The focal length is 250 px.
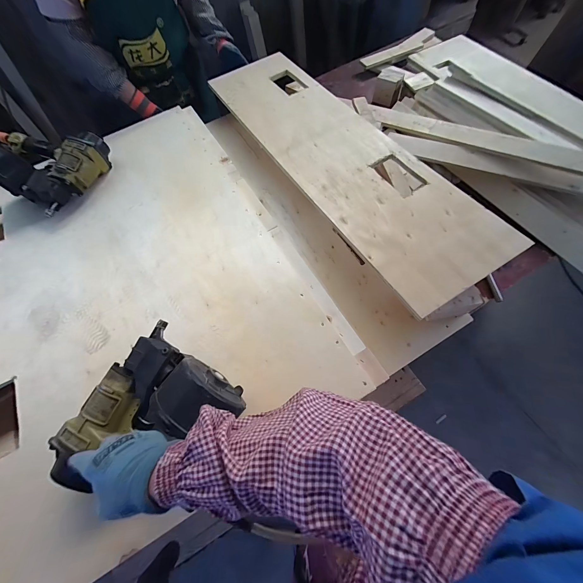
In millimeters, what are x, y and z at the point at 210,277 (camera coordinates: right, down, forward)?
(-192, -33, 596)

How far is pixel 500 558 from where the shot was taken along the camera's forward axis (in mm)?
119

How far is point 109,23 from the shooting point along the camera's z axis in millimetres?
791

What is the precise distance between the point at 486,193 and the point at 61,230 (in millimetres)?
1278

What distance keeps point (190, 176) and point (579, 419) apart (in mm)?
1838

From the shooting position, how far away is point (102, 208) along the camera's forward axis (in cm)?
71.4

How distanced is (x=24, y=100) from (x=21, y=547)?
215.8 centimetres

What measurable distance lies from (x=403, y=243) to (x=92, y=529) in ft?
2.520

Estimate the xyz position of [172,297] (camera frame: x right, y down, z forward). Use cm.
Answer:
(-27.4, 1.4, 58.1)

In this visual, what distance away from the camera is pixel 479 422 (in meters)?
1.117

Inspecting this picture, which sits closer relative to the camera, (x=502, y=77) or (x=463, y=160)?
(x=463, y=160)

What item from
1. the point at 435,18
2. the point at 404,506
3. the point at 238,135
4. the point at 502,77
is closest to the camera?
the point at 404,506

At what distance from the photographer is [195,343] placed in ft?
1.709

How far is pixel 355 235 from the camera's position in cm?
59.6

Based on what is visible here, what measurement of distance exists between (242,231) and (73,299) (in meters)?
0.430

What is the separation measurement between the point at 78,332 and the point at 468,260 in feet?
2.820

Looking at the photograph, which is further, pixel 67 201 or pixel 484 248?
pixel 67 201

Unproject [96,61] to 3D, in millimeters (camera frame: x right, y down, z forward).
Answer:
(-648, -764, 837)

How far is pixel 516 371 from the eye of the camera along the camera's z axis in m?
1.259

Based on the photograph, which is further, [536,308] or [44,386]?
[536,308]

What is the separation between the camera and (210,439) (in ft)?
0.773

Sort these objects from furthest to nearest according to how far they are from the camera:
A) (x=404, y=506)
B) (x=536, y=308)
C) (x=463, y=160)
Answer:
(x=536, y=308) → (x=463, y=160) → (x=404, y=506)

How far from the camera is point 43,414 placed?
1.612 feet
